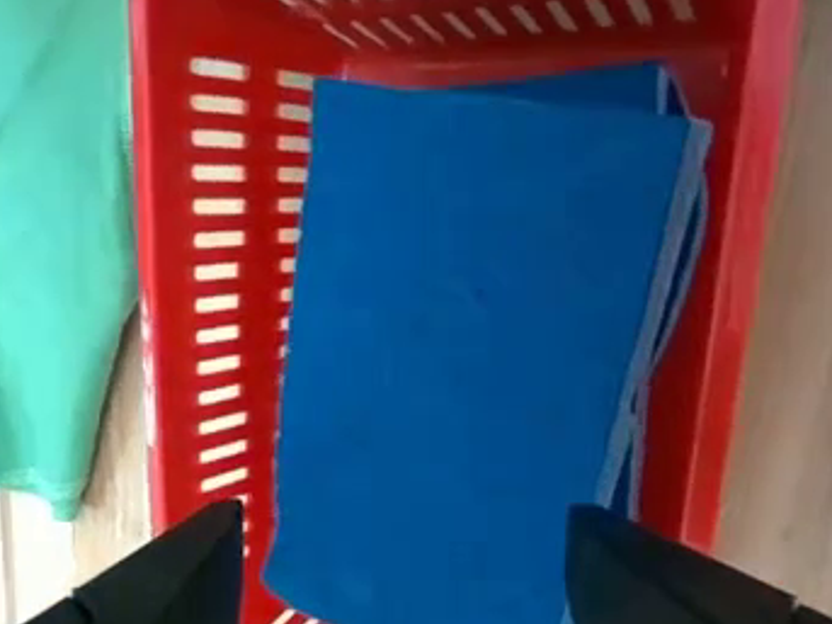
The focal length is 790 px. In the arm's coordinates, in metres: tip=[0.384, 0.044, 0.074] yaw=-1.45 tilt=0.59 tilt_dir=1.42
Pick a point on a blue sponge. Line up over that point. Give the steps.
Blue sponge: pixel (479, 360)
Going straight down, the gripper lands at: (494, 471)
Offset right in the image ~ -0.004 m
Offset up in the image ~ 0.020 m
Image right, in the arm's axes = (cos(yaw), sin(yaw)) = (cos(-1.45), sin(-1.45)) = (0.121, -0.993)
Image up, in the arm's axes = (-sin(yaw), cos(yaw)) = (0.993, 0.121)
Move = offset right * image right + offset up * image up = -0.004 * (0.121, -0.993) + 0.020 * (0.993, 0.121) = (0.019, 0.006) m
Target = tip + move = (0.384, 0.044) + (0.019, 0.006) = (0.403, 0.050) m
Length of the move = sqrt(0.019**2 + 0.006**2) = 0.01992 m
Lined up before the move (within 0.02 m)? 0.01992 < 0.02, so yes
